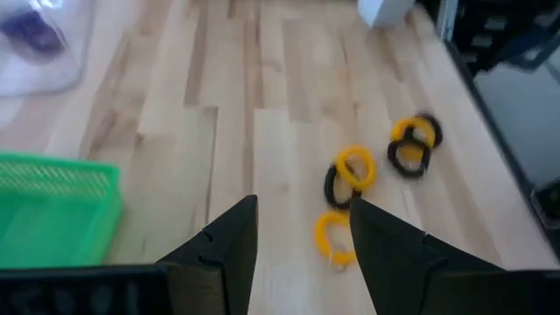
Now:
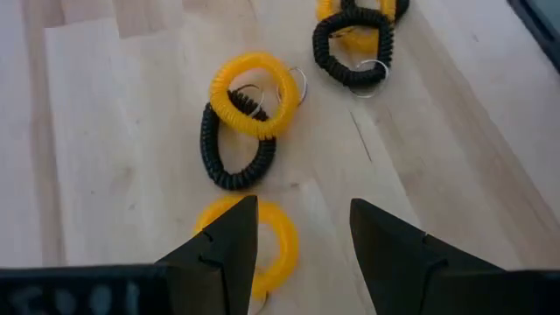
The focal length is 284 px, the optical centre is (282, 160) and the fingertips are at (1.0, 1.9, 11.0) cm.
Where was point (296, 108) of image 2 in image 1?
[374, 178]
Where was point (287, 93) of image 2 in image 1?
[373, 170]
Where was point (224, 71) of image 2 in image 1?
[343, 151]
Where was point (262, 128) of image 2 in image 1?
[356, 183]
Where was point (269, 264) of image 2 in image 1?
[349, 249]
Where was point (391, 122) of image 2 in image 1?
[423, 200]
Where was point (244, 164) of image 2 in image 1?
[343, 199]
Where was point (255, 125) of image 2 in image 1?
[355, 181]
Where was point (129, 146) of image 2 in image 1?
[288, 175]
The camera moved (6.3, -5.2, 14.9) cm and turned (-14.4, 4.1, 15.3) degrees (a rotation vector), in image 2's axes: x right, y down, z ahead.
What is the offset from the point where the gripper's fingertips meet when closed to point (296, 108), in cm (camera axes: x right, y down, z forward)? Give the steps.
In image 1: (374, 178)
Lens distortion: small
Corrected for the turn = (374, 178) rotated by (14.4, -4.1, -15.3) degrees = (346, 85)
Parallax in x = 346 - 296 = 50 px
Pixels from centre = 346 - 282 = 64 px
Depth = (focal length * move right - pixels from centre * move ahead) / parallax = (284 * 6.3 - 64 * 14.9) / 50 = (1789.2 - 953.6) / 50 = 835.6 / 50 = 16.7 cm
Right of the camera = (x - centre x) * depth / focal length = (296 - 282) * 16.7 / 284 = 0.8 cm
Down from the camera = (y - centre y) * depth / focal length = (108 - 160) * 16.7 / 284 = -3.1 cm
Offset = (right, down, depth) - fingertips = (0.8, -3.1, 16.7) - (1.0, 1.9, 11.0) = (-0.2, -5.0, 5.7) cm
Between the fingers? no
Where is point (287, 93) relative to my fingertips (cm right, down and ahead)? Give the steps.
In image 1: (373, 170)
Lens distortion: small
Corrected for the turn = (373, 170) rotated by (14.4, -4.1, -15.3) degrees = (344, 77)
Parallax in x = 344 - 287 = 57 px
Pixels from centre = 344 - 282 = 62 px
Depth = (focal length * move right - pixels from centre * move ahead) / parallax = (284 * 6.3 - 62 * 14.9) / 57 = (1789.2 - 923.8) / 57 = 865.4 / 57 = 15.2 cm
Right of the camera = (x - centre x) * depth / focal length = (287 - 282) * 15.2 / 284 = 0.3 cm
Down from the camera = (y - centre y) * depth / focal length = (93 - 160) * 15.2 / 284 = -3.6 cm
Offset = (right, down, depth) - fingertips = (0.3, -3.6, 15.2) - (1.0, 1.9, 11.0) = (-0.7, -5.5, 4.2) cm
Between the fingers? no
